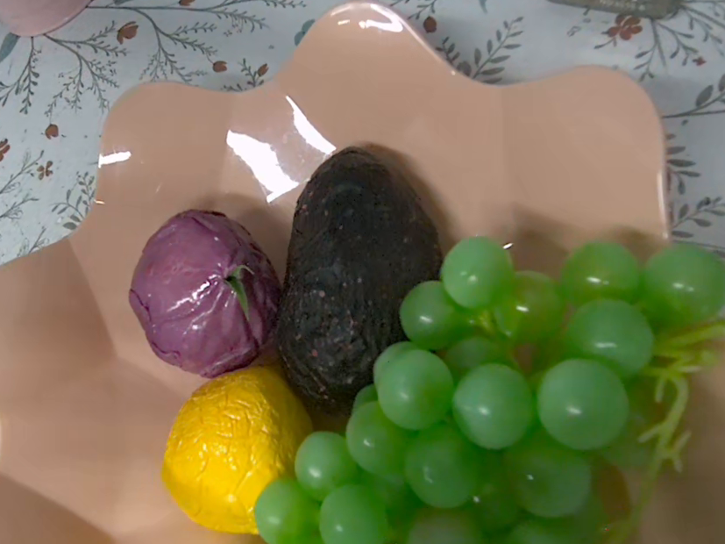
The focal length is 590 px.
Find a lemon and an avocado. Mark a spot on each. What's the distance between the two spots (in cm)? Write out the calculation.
Lemon: pixel (243, 421), depth ≈ 18.7 cm
Avocado: pixel (365, 238), depth ≈ 19.0 cm
Offset across the image ≈ 6.7 cm
Depth offset = 19.0 - 18.7 = 0.3 cm
Total distance = √(offset across the image² + depth offset²) = √(6.7² + 0.3²) = 6.7 cm
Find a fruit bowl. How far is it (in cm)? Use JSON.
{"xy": [535, 165], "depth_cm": 19.9}
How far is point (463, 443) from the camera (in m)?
0.139
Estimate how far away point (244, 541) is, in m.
0.212
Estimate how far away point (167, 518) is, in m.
0.218
